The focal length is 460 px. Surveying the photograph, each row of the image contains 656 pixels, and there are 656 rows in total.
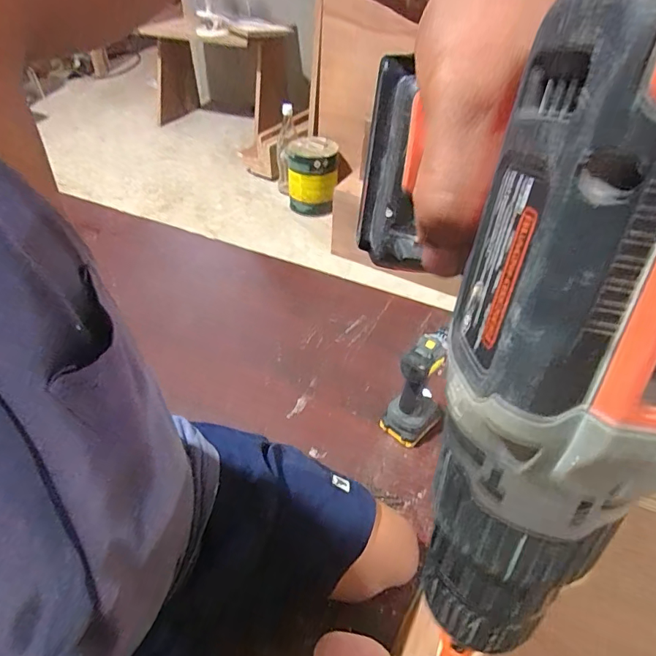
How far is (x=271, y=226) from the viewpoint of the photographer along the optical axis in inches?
57.69

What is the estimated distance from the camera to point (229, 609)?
0.47 meters

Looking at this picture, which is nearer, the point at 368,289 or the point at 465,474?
the point at 465,474

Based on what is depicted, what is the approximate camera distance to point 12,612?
20.8 cm

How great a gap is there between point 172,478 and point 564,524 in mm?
325

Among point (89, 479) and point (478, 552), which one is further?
point (89, 479)

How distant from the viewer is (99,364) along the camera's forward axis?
233 mm

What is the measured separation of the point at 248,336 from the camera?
3.509 ft

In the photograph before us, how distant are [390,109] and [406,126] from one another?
0.02m

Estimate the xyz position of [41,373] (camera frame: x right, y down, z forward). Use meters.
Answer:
(-0.131, 0.021, 0.210)

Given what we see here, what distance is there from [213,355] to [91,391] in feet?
2.57

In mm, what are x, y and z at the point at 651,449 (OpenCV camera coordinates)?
(59, 22, 82)

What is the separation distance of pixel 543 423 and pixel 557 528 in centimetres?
3.3

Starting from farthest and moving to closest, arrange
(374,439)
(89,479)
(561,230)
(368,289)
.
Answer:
(368,289), (374,439), (89,479), (561,230)

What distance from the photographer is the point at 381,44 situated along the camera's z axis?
4.112 ft

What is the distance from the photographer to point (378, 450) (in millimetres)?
877

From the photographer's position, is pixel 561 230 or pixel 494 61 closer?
pixel 561 230

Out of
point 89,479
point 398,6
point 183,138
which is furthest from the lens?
point 183,138

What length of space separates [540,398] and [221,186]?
1755mm

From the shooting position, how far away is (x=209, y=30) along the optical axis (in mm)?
1831

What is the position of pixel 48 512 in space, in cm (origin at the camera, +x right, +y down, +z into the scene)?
(-13.6, 9.0, 22.4)

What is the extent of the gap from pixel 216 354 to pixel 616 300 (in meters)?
0.98

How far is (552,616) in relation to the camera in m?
0.21
